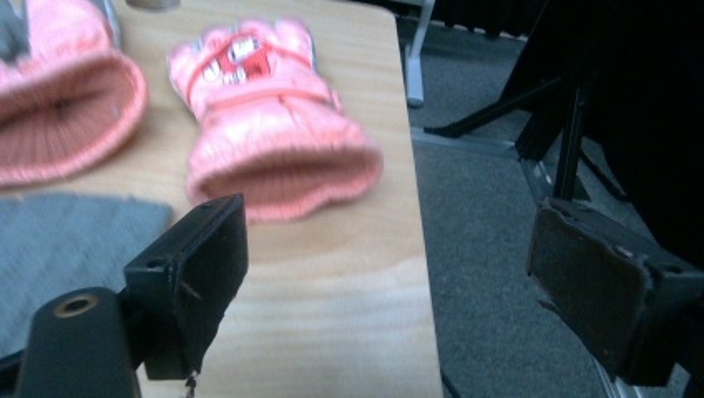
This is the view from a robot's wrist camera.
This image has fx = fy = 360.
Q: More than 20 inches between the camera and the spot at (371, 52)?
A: nope
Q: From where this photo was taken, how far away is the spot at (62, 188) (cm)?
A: 19.0 centimeters
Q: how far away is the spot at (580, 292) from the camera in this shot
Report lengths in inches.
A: 3.0 inches
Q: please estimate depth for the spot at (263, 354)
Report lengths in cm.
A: 15.1 centimeters
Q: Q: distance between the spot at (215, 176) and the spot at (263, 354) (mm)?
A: 79 millimeters
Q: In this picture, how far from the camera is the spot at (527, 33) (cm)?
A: 201.2 centimeters
